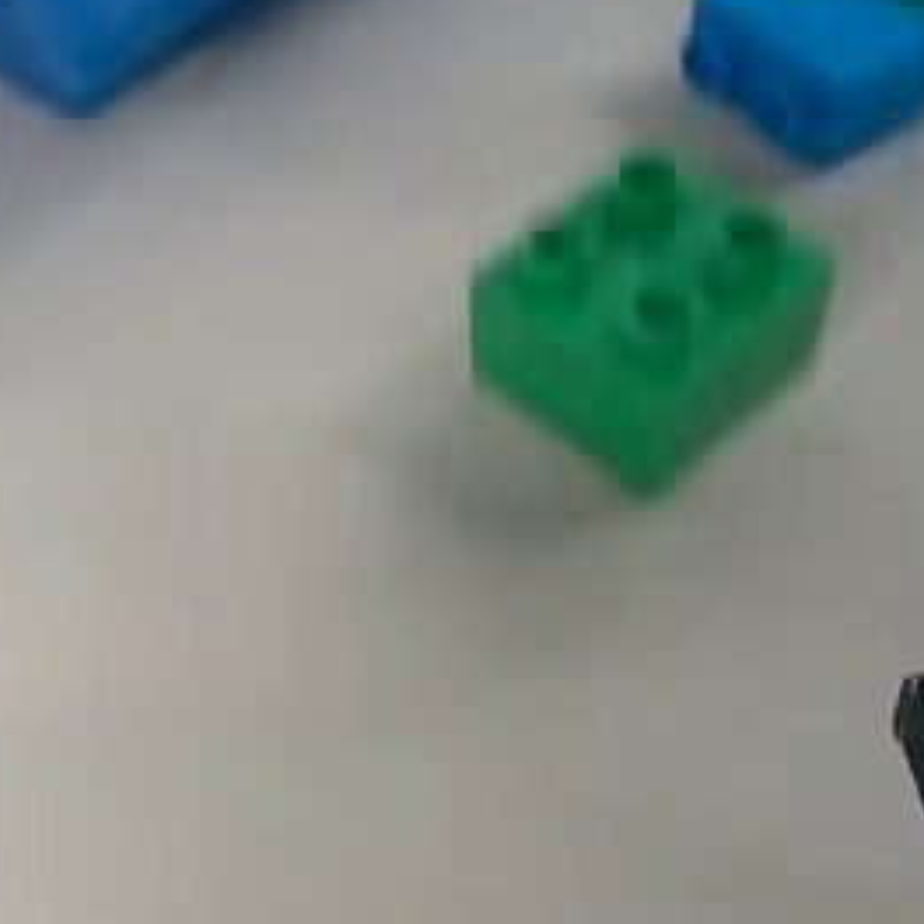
<question>To crop this photo so the green block at pixel <656, 309> stays in but the blue block at pixel <824, 61> is cut off, which side should I trim from, right or left? Answer in JSON.</question>
<answer>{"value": "right"}</answer>
<question>Using pixel coordinates with the origin at the top-left corner, does the blue block at pixel <824, 61> have a smaller x value than the green block at pixel <656, 309>? Answer in JSON.</question>
<answer>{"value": "no"}</answer>
